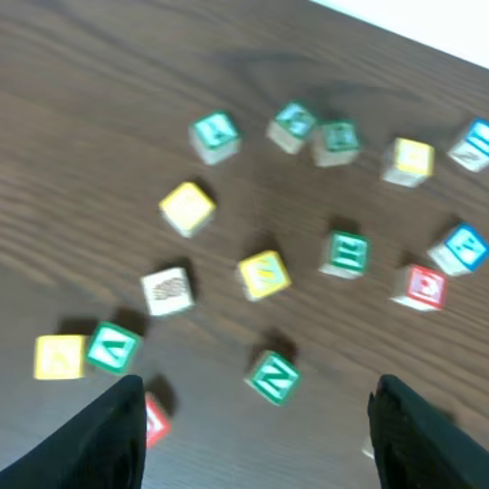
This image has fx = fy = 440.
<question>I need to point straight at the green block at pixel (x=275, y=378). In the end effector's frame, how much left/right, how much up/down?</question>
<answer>Right by 15 millimeters, down by 162 millimeters.</answer>
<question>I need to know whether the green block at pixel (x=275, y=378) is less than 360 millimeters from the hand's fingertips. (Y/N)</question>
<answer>Y.</answer>
